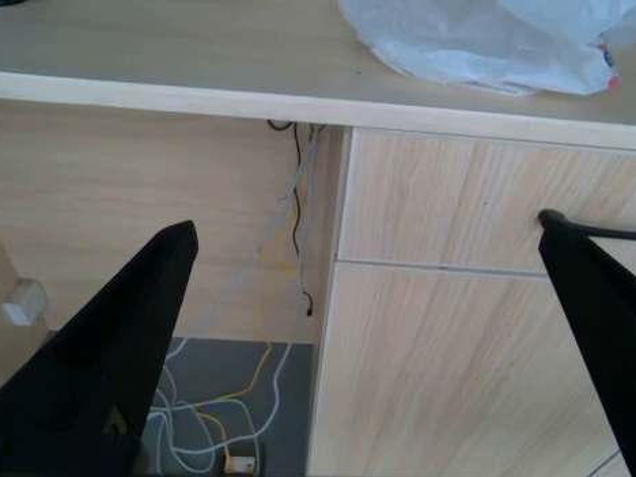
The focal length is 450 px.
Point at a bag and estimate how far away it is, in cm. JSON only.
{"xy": [507, 46], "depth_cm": 31.2}
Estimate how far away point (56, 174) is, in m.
0.89
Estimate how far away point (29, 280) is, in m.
1.09
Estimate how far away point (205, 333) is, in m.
1.25
